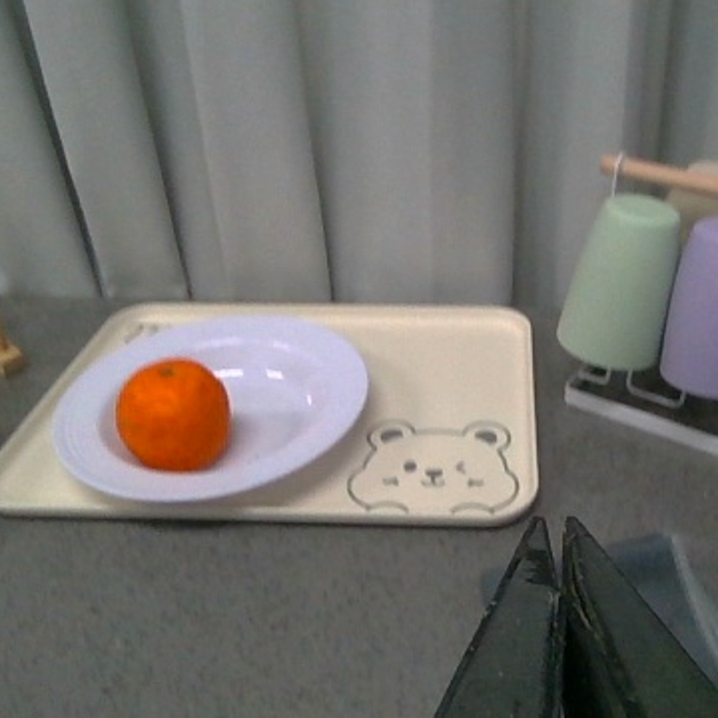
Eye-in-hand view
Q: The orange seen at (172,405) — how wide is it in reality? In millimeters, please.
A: Somewhere near 73 mm.
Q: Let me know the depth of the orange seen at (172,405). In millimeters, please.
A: Roughly 523 mm.
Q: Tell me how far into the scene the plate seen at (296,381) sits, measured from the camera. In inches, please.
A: Roughly 25.9 in.
